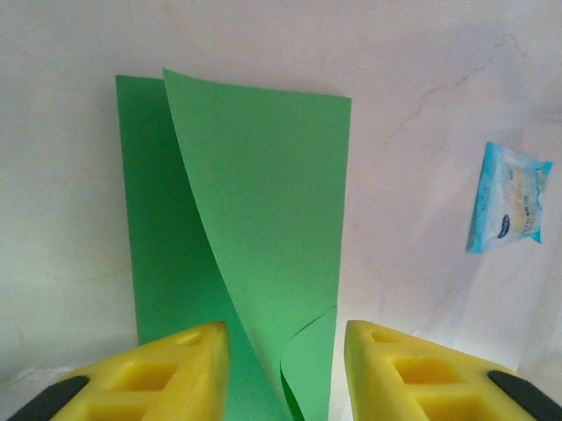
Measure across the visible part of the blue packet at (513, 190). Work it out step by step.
Actual span ≈ 8.8 cm
Edge pixels: (503, 243), (520, 155)
Apparent span = √((520 − 503)² + (243 − 155)²) = 90 px
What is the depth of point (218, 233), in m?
0.12
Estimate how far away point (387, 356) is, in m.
0.07
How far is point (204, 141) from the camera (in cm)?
10.8
